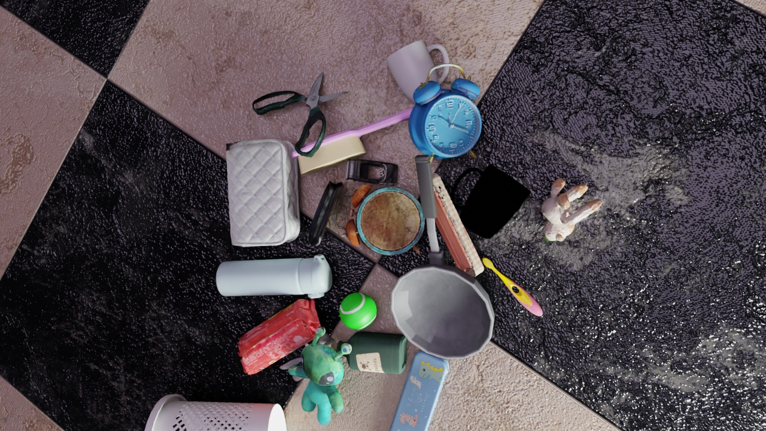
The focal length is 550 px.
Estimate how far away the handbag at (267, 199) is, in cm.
100.0
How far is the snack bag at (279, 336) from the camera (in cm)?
99.0
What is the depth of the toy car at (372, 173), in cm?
95.6
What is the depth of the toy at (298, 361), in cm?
100.4
